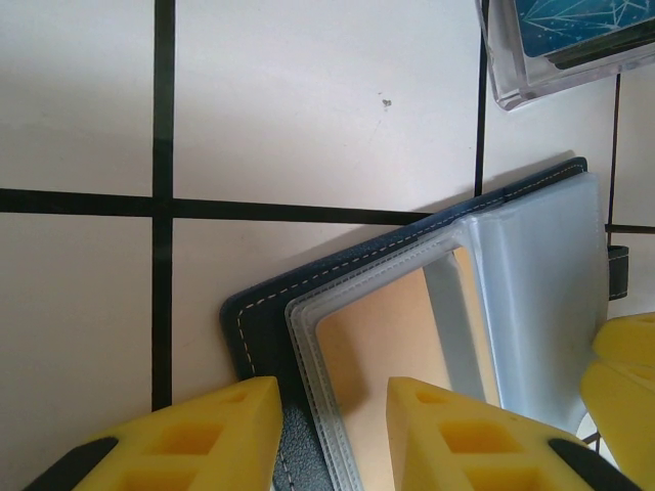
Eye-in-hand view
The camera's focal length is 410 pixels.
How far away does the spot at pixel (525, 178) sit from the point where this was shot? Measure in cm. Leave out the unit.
14.6
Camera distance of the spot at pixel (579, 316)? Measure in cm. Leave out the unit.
15.3
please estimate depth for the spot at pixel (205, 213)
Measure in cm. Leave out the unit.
8.6
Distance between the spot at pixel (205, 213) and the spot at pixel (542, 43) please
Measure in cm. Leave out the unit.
11.8
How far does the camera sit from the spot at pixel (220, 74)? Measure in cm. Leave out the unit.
8.6
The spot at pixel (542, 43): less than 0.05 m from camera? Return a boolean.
false
